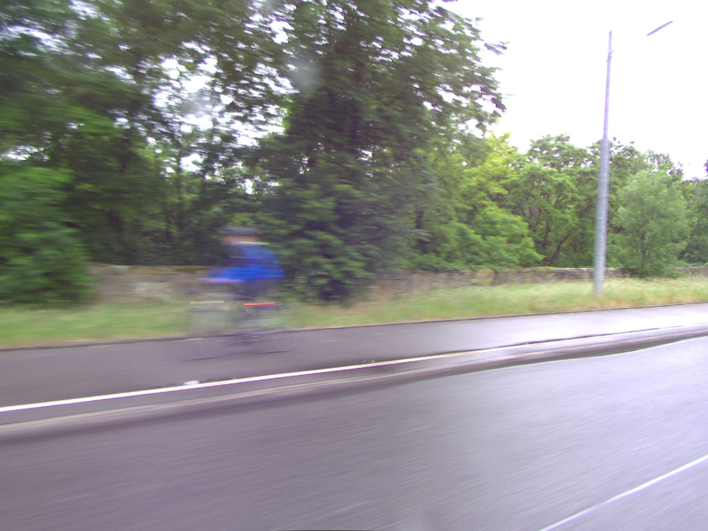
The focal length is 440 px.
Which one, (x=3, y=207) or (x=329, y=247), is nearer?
(x=3, y=207)

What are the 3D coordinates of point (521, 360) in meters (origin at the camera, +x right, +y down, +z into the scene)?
(2.73, 1.50, 7.30)

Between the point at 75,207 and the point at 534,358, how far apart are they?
11.9 metres

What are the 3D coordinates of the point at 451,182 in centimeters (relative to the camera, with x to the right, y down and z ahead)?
(519, -425, 2374)

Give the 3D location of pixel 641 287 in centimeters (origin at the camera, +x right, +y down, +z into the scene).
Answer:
(1130, 85, 1781)

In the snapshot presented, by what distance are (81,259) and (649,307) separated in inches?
643

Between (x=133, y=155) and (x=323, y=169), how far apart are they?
643 cm

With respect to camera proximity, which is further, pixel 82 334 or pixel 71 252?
pixel 71 252

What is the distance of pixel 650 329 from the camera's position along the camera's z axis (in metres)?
10.3

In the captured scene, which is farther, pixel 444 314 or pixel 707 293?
pixel 707 293

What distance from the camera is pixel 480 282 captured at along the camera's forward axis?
16563 mm

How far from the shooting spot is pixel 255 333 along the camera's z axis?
6.49 m

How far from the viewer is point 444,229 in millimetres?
22367

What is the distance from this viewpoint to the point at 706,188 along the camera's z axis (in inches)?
1338

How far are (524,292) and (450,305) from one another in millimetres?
4565

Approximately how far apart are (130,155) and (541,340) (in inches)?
491

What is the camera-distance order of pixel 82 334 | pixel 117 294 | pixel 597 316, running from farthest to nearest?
1. pixel 597 316
2. pixel 117 294
3. pixel 82 334

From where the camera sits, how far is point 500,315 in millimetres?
11154

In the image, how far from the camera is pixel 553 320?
11.0m

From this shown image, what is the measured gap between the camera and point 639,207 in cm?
2405

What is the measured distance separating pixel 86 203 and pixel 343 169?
284 inches

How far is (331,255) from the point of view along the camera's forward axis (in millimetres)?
11458

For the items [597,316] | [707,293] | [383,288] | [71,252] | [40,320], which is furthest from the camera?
[707,293]
